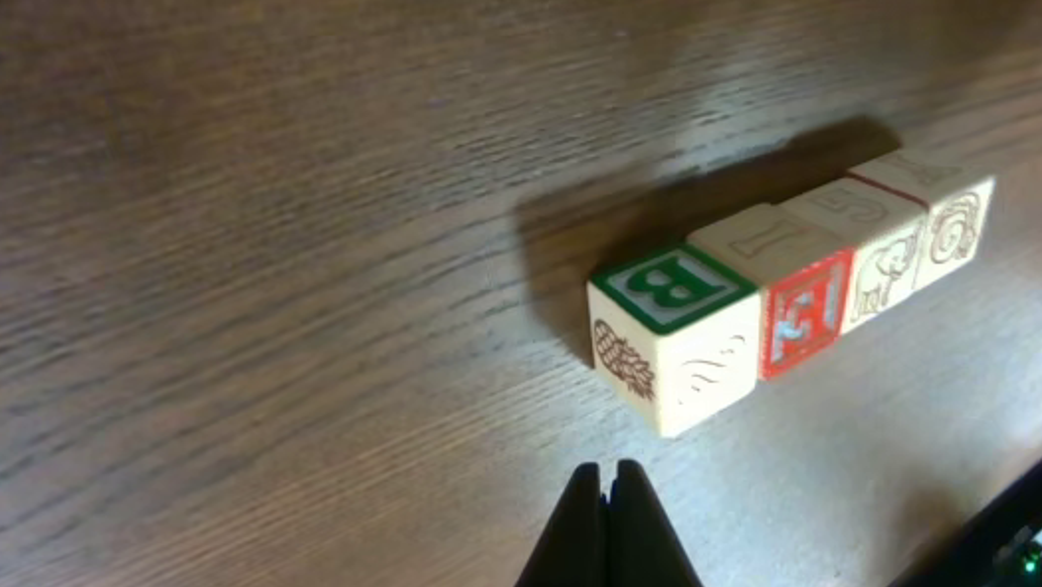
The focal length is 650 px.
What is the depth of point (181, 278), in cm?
10.7
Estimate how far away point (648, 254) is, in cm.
16.0
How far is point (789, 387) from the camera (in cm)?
22.8
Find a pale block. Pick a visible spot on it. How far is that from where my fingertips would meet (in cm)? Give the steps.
Where the fingertips would meet: at (607, 495), depth: about 9.5 cm
Pale block: at (856, 209), depth: about 17.3 cm
Ahead = object depth - fingertip depth = 17.3 - 9.5 = 7.8 cm
Right of the fingertips: about 6.6 cm
Down from the fingertips: about -4.9 cm
Straight-line distance = sqrt(ahead^2 + right^2 + down^2) = sqrt(7.8^2 + 6.6^2 + (-4.9)^2) = 11.3 cm
